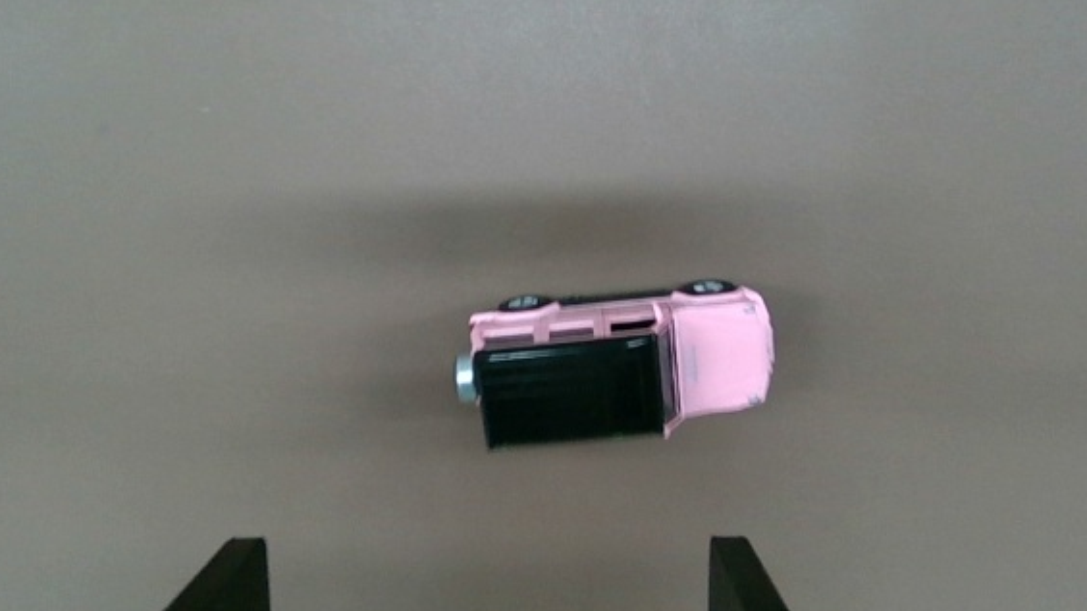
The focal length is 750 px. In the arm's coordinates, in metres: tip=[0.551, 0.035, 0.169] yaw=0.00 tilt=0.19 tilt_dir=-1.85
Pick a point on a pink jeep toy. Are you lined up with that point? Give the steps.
Pink jeep toy: pixel (563, 369)
Going straight down, the gripper lands at: (532, 315)
Gap right in the image ≈ 0.014 m
Gap up in the image ≈ -0.013 m
Image right, in the arm's axes = (cos(yaw), sin(yaw)) = (cos(0.00), sin(0.00)) = (1.000, 0.000)
Image up, in the arm's axes = (-sin(yaw), cos(yaw)) = (0.000, 1.000)
Move = gap right × image right + gap up × image up = 0.014 × (1.000, 0.000) + (-0.013) × (0.000, 1.000) = (0.014, -0.013) m
Goal = tip + move = (0.551, 0.035) + (0.014, -0.013) = (0.565, 0.022) m
Distance to move = √(0.014² + (-0.013)²) = 0.019 m
Lined up (within 0.02 m)? 0.019 < 0.02, so yes
